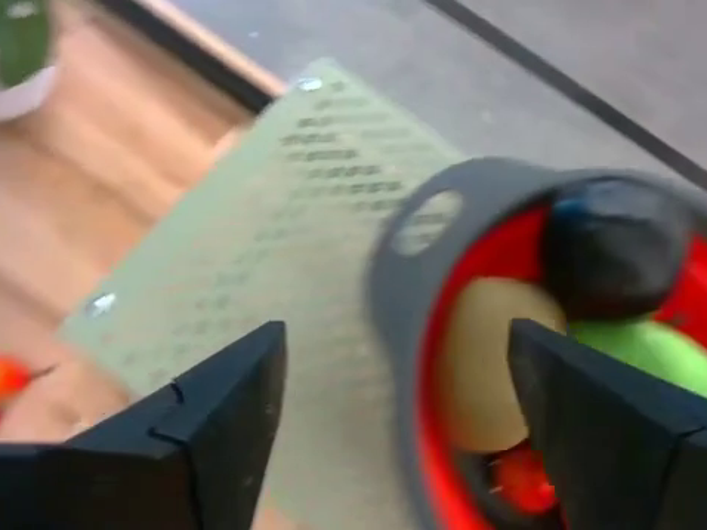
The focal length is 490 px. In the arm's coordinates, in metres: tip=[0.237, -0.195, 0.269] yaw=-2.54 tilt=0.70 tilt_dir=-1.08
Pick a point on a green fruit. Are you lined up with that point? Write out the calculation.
Green fruit: pixel (642, 342)
Going straight down, the gripper lands at: (356, 392)
Error right in the image: about 0.109 m
Error up in the image: about 0.015 m
Image right, in the arm's axes = (cos(yaw), sin(yaw)) = (cos(-2.54), sin(-2.54)) = (-0.824, -0.566)
Image up, in the arm's axes = (-sin(yaw), cos(yaw)) = (0.566, -0.824)
Move = error right * image right + error up * image up = 0.109 * (-0.824, -0.566) + 0.015 * (0.566, -0.824) = (-0.081, -0.074) m
Goal = tip + move = (0.237, -0.195) + (-0.081, -0.074) = (0.156, -0.269) m
Length of the move = sqrt((-0.081)^2 + (-0.074)^2) = 0.110 m
Lined up (within 0.02 m)? 0.110 >= 0.02, so no
